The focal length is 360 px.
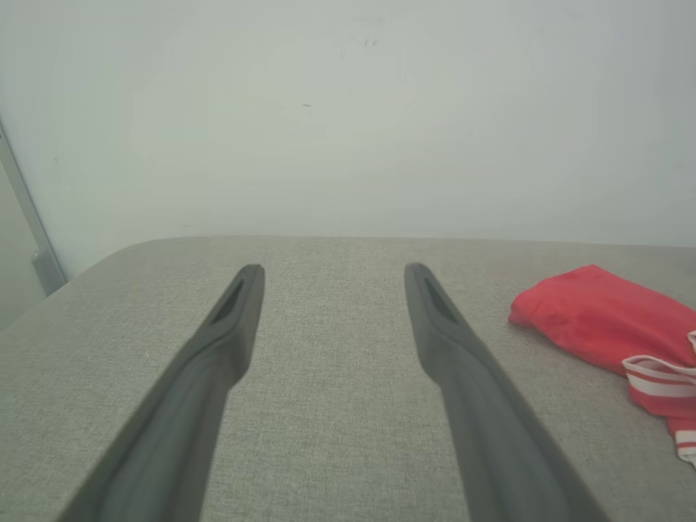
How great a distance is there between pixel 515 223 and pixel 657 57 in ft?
1.101

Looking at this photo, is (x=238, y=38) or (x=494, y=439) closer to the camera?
(x=494, y=439)

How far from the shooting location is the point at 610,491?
20.0 centimetres

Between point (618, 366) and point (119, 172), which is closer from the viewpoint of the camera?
point (618, 366)

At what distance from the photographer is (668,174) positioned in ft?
1.993

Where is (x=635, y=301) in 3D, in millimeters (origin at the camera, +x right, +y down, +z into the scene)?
(225, 32, 273)

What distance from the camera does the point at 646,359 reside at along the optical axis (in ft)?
0.776

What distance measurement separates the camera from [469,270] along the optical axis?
40.8 cm

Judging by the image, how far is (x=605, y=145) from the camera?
0.593 metres

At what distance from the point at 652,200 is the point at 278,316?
711 mm

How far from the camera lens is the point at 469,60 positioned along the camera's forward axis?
0.548m

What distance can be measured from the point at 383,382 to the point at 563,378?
0.444ft

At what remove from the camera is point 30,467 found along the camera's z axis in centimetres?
21.9

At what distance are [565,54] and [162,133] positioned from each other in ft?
2.302

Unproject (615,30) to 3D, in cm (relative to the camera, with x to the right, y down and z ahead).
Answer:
(40.9, -35.1, 51.0)

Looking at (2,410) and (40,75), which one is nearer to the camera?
(2,410)

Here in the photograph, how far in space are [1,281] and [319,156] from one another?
2.262 ft

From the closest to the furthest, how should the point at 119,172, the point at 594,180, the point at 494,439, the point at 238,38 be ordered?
the point at 494,439, the point at 238,38, the point at 594,180, the point at 119,172

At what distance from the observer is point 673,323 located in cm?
25.5

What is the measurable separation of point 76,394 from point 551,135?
71.9 centimetres

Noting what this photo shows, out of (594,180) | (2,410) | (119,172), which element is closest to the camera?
(2,410)

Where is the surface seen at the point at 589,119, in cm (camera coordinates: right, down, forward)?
(40.2, -23.7, 57.5)

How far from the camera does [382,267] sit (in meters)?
0.421
